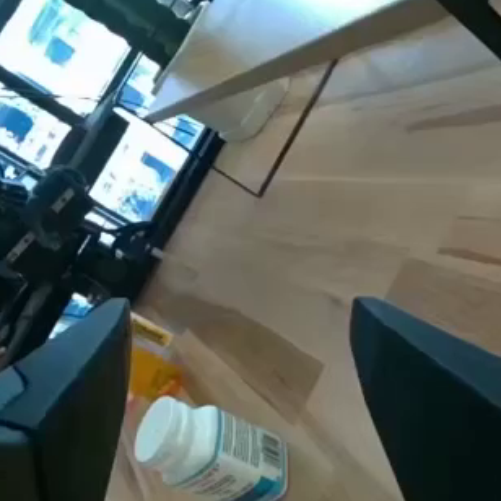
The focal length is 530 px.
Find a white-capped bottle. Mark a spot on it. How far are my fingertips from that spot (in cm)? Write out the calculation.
Where the fingertips would meet: at (249, 319), depth ≈ 10.9 cm
White-capped bottle: at (218, 457), depth ≈ 29.5 cm
Ahead = object depth - fingertip depth = 29.5 - 10.9 = 18.6 cm
Right of the fingertips ≈ 0.1 cm
Down from the fingertips ≈ 11.0 cm
Total distance = √(ahead² + right² + down²) = √(18.6² + 0.1² + 11.0²) = 21.6 cm
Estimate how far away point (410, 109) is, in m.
0.422
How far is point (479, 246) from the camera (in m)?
0.289
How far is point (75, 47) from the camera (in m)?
2.566
